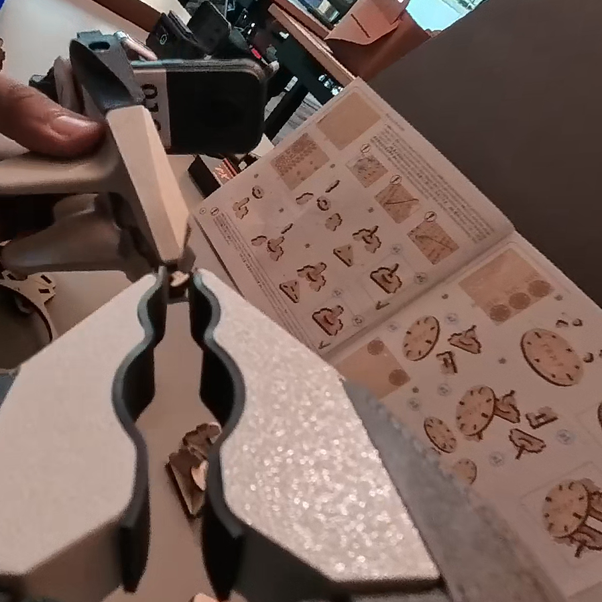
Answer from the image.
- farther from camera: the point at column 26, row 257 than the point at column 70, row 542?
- yes
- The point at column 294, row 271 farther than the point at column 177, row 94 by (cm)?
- My estimate is 15.1 centimetres.
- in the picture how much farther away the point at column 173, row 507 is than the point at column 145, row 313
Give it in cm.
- It's 12.5 centimetres farther away.
